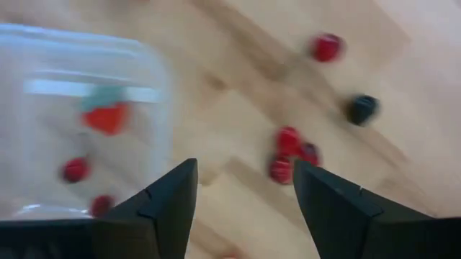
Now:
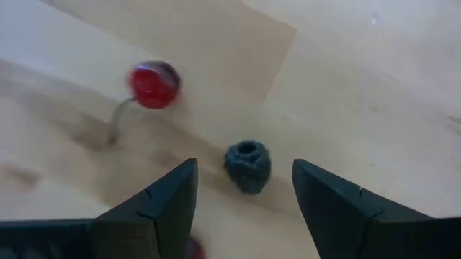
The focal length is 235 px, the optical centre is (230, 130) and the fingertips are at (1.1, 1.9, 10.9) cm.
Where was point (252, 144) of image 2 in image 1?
[370, 97]
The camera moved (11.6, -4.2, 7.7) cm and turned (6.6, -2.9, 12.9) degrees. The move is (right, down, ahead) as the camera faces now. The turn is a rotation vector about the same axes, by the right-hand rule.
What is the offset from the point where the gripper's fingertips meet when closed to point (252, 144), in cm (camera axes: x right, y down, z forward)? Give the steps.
Match in image 1: (370, 97)
Lens distortion: small
Without the rotation = (370, 97) rotated by (-6.6, 2.9, -12.9) degrees = (376, 91)
Disparity in x = 376 − 252 = 124 px
Pixels from centre = 376 − 230 = 146 px
Depth = (focal length × move right − pixels from centre × move ahead) ÷ disparity = (235 × 11.6 − 146 × 7.7) ÷ 124 = (2726 − 1124.2) ÷ 124 = 1601.8 ÷ 124 = 12.9 cm
Right of the camera = (x − centre x) × depth ÷ focal length = (252 − 230) × 12.9 ÷ 235 = 1.2 cm
Down from the camera = (y − centre y) × depth ÷ focal length = (144 − 130) × 12.9 ÷ 235 = 0.8 cm
Offset = (right, down, depth) − fingertips = (1.2, 0.8, 12.9) − (1.1, 1.9, 10.9) = (0.1, -1.1, 2.0) cm
Would the fingertips close on that exact spot? no
